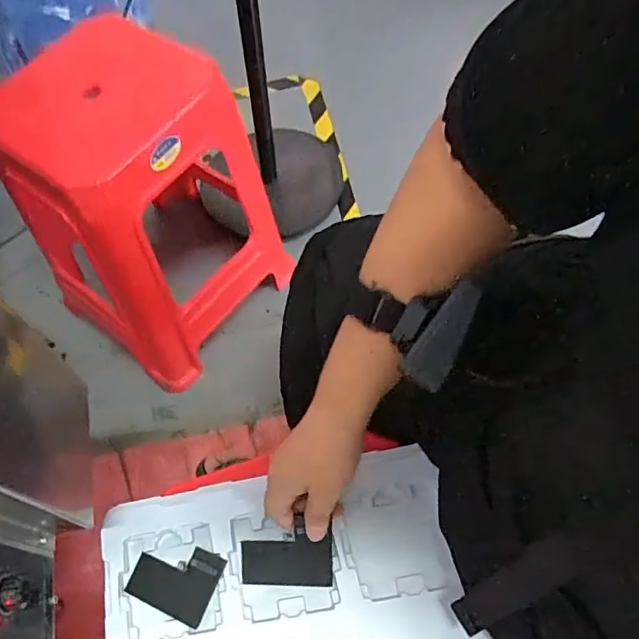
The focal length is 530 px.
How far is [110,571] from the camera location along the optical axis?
1.422 ft

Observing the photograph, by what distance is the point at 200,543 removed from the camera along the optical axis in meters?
0.453

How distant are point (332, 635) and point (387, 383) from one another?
0.215 m

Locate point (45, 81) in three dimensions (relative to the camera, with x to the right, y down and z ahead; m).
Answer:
(-0.434, -0.368, 0.844)

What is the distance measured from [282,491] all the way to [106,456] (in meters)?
0.704

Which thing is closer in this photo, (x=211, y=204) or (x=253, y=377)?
(x=253, y=377)

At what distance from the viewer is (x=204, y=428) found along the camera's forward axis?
106.3cm

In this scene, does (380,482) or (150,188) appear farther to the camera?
(150,188)

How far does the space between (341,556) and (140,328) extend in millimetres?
677

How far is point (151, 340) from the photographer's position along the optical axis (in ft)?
3.318

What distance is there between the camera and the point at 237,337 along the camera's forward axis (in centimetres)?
117.0

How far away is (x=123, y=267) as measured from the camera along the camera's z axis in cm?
88.0

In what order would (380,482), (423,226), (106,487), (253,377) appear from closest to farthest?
(423,226)
(380,482)
(106,487)
(253,377)

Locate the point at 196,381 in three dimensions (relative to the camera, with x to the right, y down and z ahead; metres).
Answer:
(-0.270, 0.136, 1.117)

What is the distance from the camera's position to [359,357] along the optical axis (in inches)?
15.13

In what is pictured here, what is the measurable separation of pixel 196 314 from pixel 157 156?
13.33 inches

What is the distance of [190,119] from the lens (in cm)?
81.1

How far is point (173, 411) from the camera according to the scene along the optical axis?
1.078 meters

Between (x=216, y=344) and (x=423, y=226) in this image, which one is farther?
(x=216, y=344)

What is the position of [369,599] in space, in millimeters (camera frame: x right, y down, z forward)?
(41, 232, 422)

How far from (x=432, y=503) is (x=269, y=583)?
0.522 feet

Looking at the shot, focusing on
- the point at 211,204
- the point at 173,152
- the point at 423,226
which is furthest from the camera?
the point at 211,204

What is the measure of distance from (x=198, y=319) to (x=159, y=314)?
0.293ft
